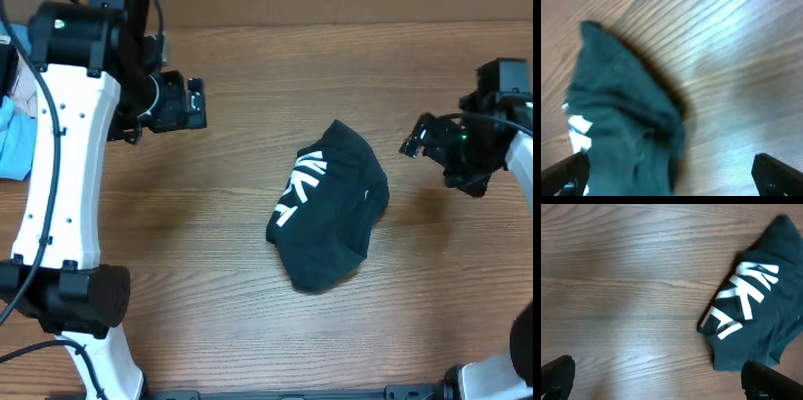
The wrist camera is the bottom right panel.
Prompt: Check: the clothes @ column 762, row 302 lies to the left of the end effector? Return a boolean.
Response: false

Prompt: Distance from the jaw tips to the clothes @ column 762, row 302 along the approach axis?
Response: about 22.0 centimeters

